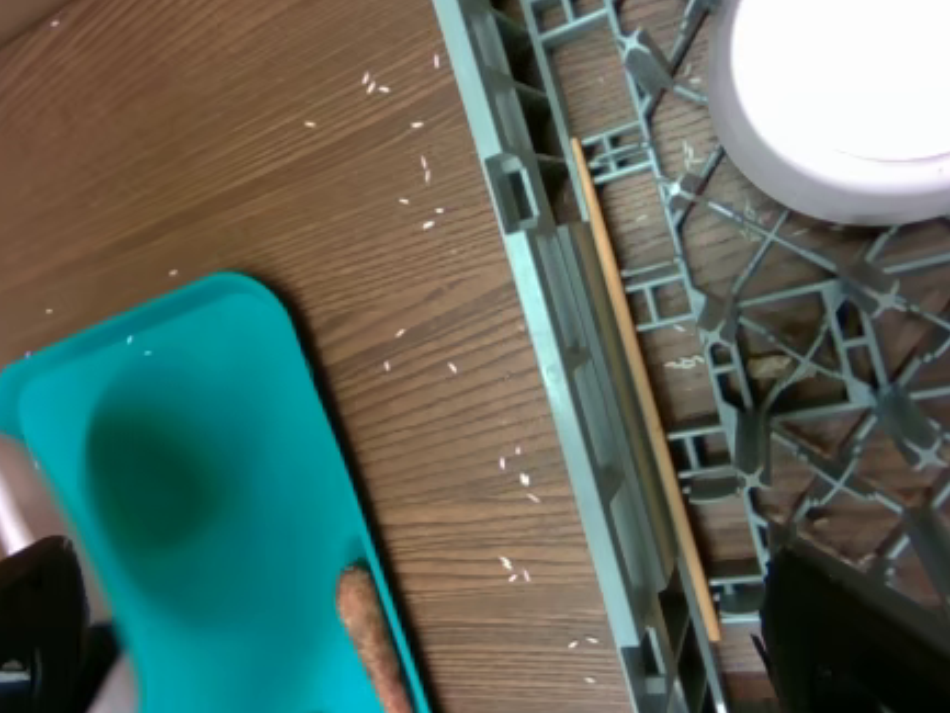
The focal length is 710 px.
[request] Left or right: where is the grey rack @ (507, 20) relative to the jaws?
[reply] Right!
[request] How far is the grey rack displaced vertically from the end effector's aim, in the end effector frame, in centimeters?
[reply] Estimate: 6.0 cm up.
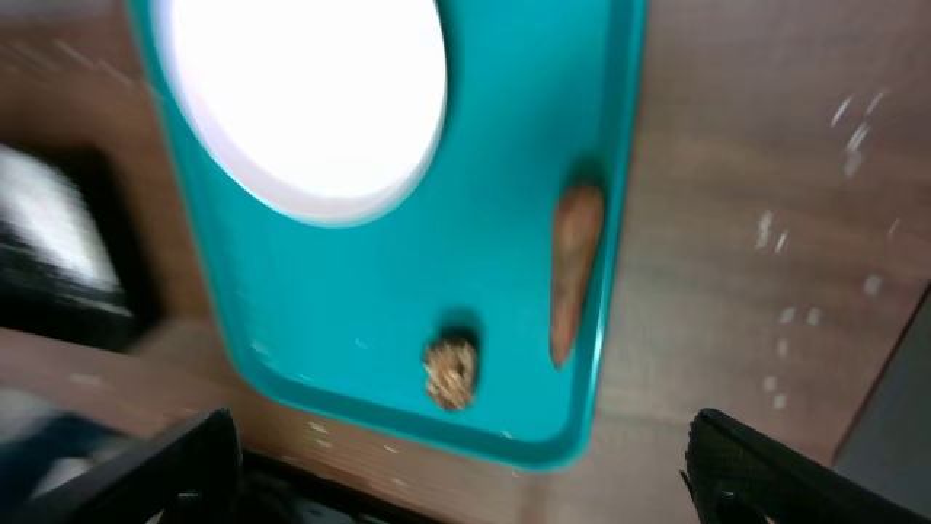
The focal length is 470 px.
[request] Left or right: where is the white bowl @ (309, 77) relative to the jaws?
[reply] Left!
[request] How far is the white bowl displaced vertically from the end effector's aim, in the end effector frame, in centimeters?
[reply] Estimate: 5.3 cm up.
